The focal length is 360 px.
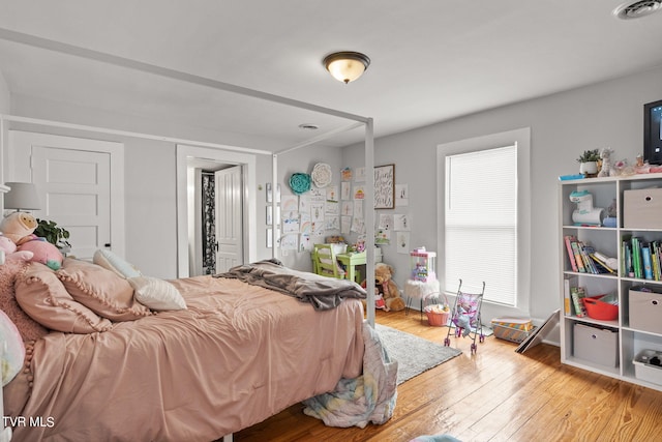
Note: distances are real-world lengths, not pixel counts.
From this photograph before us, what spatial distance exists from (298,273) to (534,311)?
2.51 m

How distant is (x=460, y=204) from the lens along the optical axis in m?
4.15

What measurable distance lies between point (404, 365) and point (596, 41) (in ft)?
8.76

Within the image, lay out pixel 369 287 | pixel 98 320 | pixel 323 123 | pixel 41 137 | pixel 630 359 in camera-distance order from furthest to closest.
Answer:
pixel 323 123 > pixel 41 137 > pixel 630 359 > pixel 369 287 > pixel 98 320

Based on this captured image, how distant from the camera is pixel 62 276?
5.10ft

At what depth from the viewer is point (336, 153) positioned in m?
5.62

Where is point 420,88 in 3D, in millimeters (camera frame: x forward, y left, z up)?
(3109, -780, 1154)

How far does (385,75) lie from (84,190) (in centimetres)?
305

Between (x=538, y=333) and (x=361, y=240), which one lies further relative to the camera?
(x=361, y=240)

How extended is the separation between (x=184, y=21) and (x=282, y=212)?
123 inches

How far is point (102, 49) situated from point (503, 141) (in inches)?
140

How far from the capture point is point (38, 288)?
1391 millimetres

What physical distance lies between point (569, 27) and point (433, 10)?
0.88 m

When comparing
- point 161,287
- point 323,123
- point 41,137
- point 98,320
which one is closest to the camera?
point 98,320

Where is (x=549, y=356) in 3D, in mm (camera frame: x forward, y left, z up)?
(3107, -1905, -1180)

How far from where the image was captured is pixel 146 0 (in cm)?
184

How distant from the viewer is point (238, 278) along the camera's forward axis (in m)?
2.85

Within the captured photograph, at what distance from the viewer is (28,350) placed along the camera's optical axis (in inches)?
50.5

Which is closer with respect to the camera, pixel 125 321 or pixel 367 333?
pixel 125 321

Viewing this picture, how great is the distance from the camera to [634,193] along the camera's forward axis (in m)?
2.57

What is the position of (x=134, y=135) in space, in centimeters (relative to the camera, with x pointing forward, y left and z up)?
(300, 165, 72)

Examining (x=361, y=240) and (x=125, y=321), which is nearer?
(x=125, y=321)

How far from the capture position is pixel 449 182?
426 cm
